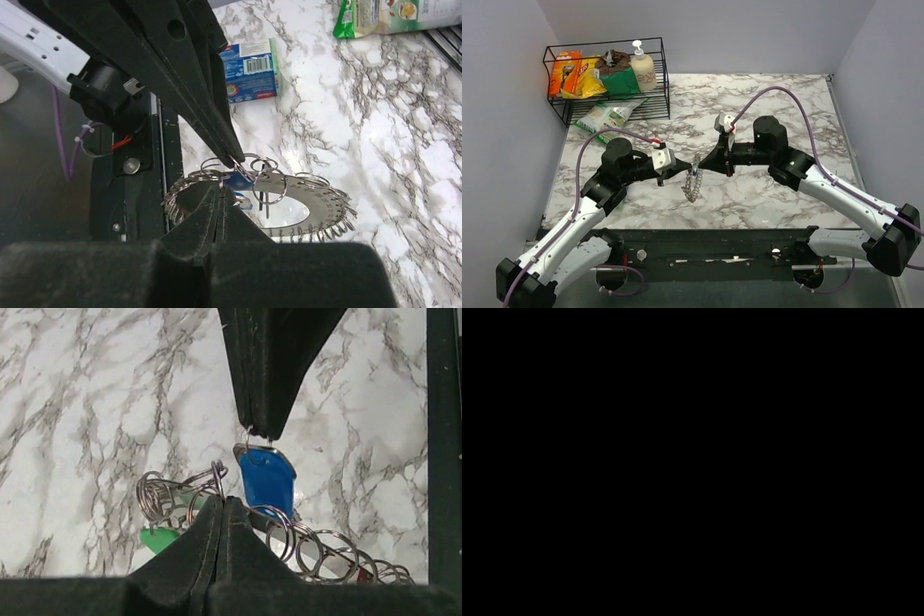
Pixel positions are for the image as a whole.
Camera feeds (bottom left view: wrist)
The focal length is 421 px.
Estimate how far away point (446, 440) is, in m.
0.434
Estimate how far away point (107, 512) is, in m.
0.452
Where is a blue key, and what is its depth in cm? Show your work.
Pixel: (264, 482)
Edge pixels: (242, 479), (294, 483)
Apparent size = sqrt((294 - 242)^2 + (483 - 479)^2) = 52 px
Actual size: about 2.0 cm
Distance = focal length * actual size / apparent size = 421 * 2.0 / 52 = 16.2 cm
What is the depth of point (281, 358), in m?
0.140
